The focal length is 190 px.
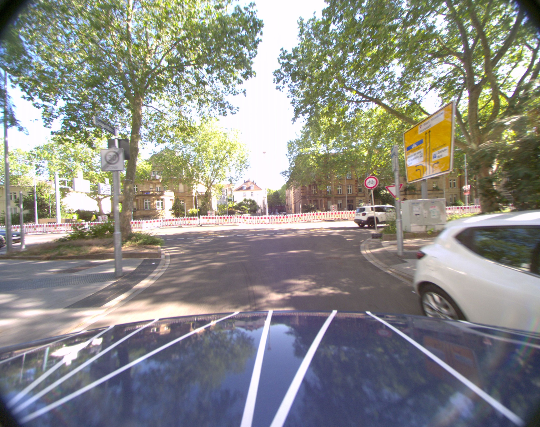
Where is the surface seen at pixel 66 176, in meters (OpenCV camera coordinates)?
(-32.03, -6.07, 29.71)

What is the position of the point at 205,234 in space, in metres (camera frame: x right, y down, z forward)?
(-5.45, 1.55, 15.84)

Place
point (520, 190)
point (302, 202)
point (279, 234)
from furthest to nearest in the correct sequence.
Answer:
point (302, 202) → point (279, 234) → point (520, 190)

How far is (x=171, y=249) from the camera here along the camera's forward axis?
9679mm

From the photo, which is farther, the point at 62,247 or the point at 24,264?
the point at 62,247

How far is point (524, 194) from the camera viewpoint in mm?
4085

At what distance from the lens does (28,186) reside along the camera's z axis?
37.1 m

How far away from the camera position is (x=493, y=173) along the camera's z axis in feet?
15.7

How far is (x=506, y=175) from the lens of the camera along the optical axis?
14.7 ft

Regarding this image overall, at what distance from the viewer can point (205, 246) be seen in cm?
1006

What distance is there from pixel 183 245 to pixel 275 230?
7360 millimetres

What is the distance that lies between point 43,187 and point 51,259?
5144 centimetres

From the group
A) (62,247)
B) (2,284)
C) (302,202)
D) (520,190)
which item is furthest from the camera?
(302,202)

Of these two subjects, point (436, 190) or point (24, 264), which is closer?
point (24, 264)

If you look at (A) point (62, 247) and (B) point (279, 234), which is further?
(B) point (279, 234)

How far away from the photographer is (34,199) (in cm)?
3766

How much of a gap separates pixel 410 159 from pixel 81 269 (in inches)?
632

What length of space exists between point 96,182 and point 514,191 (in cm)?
4442

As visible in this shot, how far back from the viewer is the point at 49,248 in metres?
8.67

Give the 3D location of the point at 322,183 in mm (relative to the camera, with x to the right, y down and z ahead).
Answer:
(10387, -6462, 38069)

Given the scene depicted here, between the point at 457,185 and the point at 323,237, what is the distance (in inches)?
2257

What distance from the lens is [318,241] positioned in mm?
9954

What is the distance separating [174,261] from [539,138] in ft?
33.8
